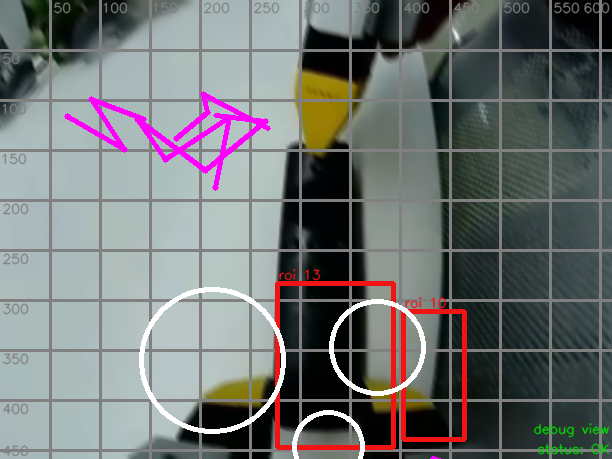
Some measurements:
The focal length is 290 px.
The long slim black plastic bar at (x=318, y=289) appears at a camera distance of 11.1 cm.
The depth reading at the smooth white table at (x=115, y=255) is 15.5 cm.
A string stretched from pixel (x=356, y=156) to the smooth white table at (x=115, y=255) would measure 16.5 cm.
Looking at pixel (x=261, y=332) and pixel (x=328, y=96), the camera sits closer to pixel (x=328, y=96).
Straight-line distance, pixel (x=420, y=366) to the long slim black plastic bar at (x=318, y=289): 6.4 cm.
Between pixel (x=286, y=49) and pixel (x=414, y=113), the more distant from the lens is pixel (x=286, y=49).
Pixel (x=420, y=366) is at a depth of 11.7 cm.
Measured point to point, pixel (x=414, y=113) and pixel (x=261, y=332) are 17.4 cm apart.
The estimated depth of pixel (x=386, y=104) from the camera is 18.8 cm.
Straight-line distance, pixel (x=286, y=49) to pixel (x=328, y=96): 17.0 cm.
